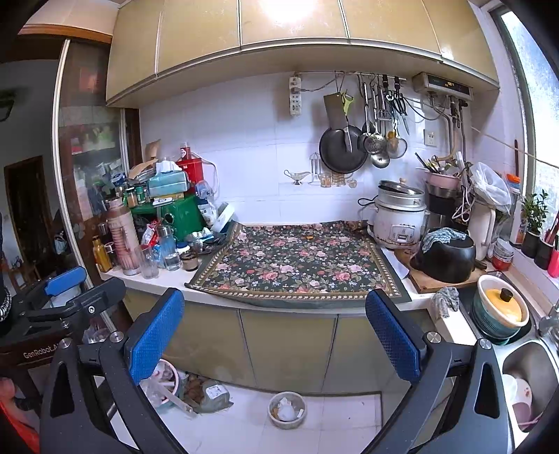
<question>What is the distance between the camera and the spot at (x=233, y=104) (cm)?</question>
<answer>The camera is 92.3 centimetres from the spot at (x=233, y=104).</answer>
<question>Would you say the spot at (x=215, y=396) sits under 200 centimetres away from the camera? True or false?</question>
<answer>True</answer>
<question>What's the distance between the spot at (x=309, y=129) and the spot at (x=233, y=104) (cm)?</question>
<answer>approx 39.9 centimetres</answer>
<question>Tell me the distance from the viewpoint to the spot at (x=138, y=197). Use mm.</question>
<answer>Estimated at 909 millimetres.</answer>
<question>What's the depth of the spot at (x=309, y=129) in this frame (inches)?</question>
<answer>About 36.2 inches.</answer>
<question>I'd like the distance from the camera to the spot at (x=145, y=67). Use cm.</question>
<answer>Around 62.0 centimetres.</answer>
